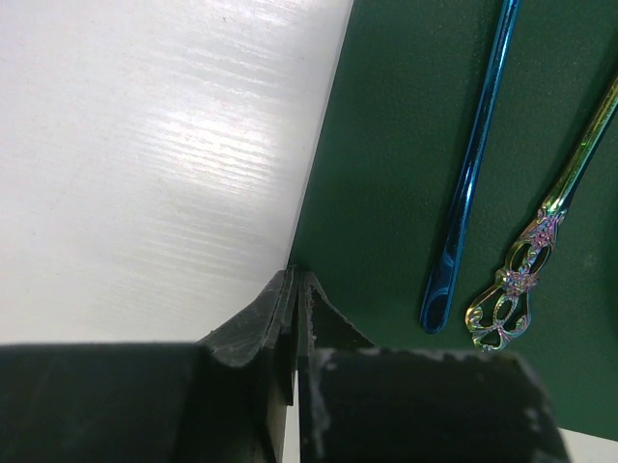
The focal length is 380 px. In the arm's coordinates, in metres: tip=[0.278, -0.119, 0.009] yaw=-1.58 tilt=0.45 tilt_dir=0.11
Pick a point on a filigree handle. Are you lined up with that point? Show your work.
Filigree handle: pixel (526, 280)
Spot straight below the gripper: (301, 276)
Error right in the image: about 0.083 m
Error up in the image: about 0.005 m
Image right, in the arm's axes = (cos(yaw), sin(yaw)) = (cos(-1.58), sin(-1.58)) = (-0.009, -1.000)
Image up, in the arm's axes = (-sin(yaw), cos(yaw)) = (1.000, -0.009)
Move = error right * image right + error up * image up = 0.083 * (-0.009, -1.000) + 0.005 * (1.000, -0.009) = (0.004, -0.083) m
Target = tip + move = (0.278, -0.119) + (0.004, -0.083) = (0.282, -0.202) m
Length of the move = sqrt(0.004^2 + (-0.083)^2) = 0.083 m
Lined up (within 0.02 m)? 0.083 >= 0.02, so no
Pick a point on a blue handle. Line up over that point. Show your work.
Blue handle: pixel (473, 164)
Spot straight below the gripper: (301, 276)
Error right in the image: about 0.056 m
Error up in the image: about 0.048 m
Image right, in the arm's axes = (cos(yaw), sin(yaw)) = (cos(-1.58), sin(-1.58)) = (-0.009, -1.000)
Image up, in the arm's axes = (-sin(yaw), cos(yaw)) = (1.000, -0.009)
Move = error right * image right + error up * image up = 0.056 * (-0.009, -1.000) + 0.048 * (1.000, -0.009) = (0.047, -0.056) m
Target = tip + move = (0.278, -0.119) + (0.047, -0.056) = (0.325, -0.175) m
Length of the move = sqrt(0.047^2 + (-0.056)^2) = 0.073 m
Already lined up (within 0.02 m)? 0.073 >= 0.02, so no
